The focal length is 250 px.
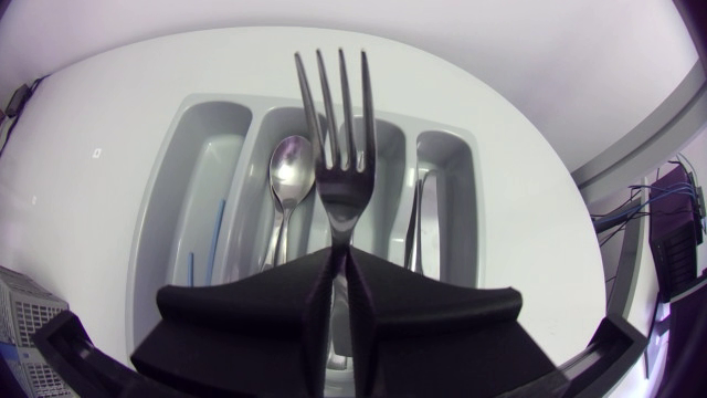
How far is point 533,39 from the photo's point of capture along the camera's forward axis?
287 mm

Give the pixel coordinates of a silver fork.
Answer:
(347, 190)

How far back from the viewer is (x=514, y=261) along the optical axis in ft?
0.747

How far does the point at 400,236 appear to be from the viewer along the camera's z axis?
201 millimetres

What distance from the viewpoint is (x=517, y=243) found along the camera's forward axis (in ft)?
0.774

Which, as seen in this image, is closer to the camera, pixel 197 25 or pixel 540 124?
pixel 197 25

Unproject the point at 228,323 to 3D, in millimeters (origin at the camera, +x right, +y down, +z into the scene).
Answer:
(-22, 26, 39)

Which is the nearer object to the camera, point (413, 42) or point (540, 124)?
point (413, 42)

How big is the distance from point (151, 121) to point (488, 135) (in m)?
0.450

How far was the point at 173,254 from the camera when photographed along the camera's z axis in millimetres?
194

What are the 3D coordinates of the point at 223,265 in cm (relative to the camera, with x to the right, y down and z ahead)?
(-8.3, 5.5, 15.4)

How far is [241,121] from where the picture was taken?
220 millimetres

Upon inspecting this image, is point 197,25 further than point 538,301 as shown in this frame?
Yes

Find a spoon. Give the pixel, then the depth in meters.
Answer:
(289, 171), 0.217 meters

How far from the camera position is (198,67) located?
293 mm

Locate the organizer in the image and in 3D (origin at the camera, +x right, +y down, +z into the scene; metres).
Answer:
(210, 144), at (-0.143, -0.045, 0.241)

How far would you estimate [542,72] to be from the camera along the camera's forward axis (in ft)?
1.123

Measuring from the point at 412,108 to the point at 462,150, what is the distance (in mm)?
101

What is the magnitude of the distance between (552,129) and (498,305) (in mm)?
700

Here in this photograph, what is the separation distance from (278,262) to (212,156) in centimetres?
13.3
